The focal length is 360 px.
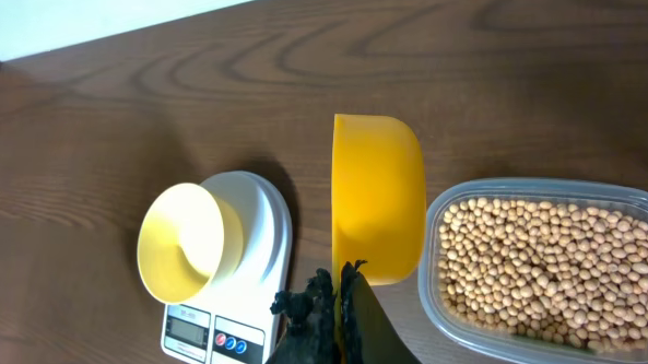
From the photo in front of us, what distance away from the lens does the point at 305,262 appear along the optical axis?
14.98 inches

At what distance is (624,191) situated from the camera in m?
0.219

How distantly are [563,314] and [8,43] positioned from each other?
104.0 cm

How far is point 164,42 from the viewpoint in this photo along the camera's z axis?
1.889ft

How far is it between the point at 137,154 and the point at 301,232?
0.315 m

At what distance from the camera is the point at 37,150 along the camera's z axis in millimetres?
669

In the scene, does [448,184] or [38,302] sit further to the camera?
[38,302]

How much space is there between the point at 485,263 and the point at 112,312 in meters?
0.485

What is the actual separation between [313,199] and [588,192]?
24.8cm

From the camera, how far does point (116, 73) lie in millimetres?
614

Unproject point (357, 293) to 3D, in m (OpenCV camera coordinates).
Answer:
(0.008, 0.025, 0.080)

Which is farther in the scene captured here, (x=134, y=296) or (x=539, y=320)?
(x=134, y=296)

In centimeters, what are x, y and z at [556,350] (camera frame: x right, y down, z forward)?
(14.6, 10.6, 22.1)

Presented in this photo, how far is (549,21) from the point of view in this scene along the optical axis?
12.95 inches

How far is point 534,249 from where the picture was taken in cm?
25.5

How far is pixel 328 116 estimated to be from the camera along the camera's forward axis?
1.341 feet

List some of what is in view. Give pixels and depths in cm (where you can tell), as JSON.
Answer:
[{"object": "clear container", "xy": [527, 186]}, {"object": "scale", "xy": [267, 227], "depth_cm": 36.6}]

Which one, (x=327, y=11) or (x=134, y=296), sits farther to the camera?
(x=134, y=296)
